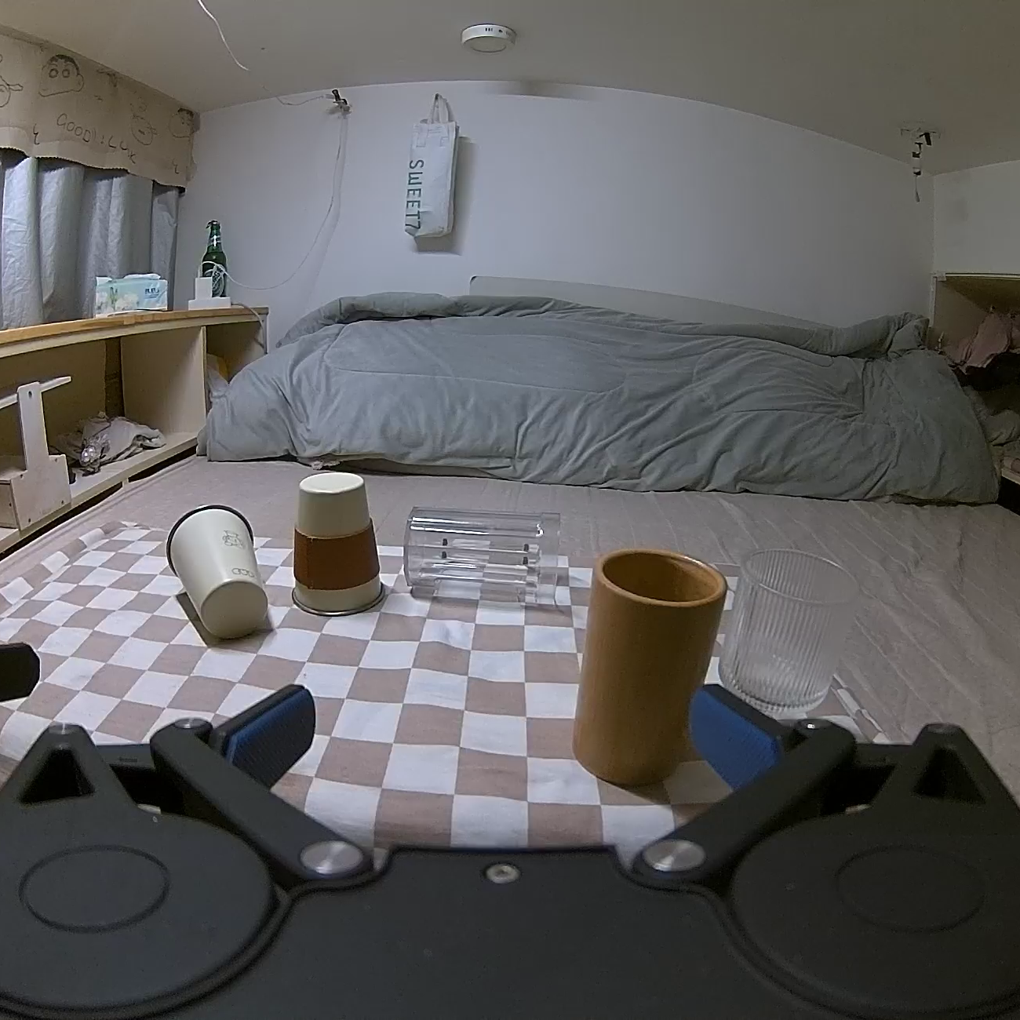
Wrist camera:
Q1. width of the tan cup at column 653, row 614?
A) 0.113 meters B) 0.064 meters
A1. B)

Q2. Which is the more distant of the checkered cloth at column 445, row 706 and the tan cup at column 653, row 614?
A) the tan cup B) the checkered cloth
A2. B)

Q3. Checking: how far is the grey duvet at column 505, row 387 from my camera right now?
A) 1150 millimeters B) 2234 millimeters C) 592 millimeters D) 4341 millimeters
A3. A)

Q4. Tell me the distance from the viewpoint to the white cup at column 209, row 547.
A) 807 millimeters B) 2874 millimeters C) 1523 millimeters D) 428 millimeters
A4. D)

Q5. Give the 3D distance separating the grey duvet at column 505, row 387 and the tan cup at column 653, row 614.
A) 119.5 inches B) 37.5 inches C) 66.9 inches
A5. B)

